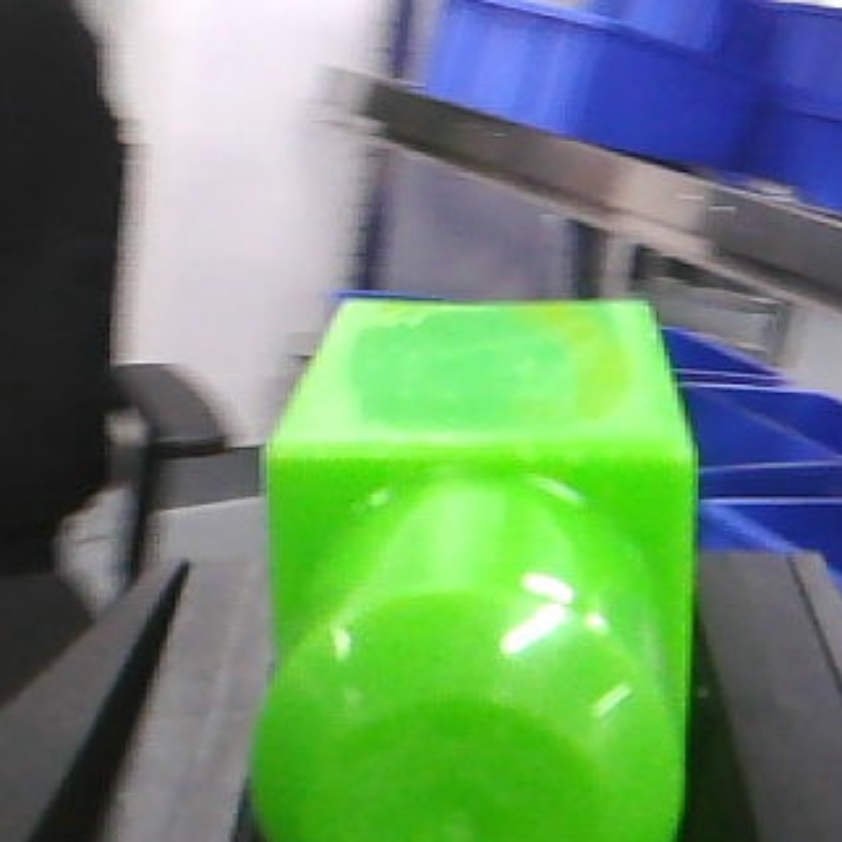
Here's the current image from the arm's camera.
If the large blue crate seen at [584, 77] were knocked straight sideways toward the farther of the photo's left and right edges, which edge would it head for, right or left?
Left
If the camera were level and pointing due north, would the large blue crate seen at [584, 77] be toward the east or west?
East
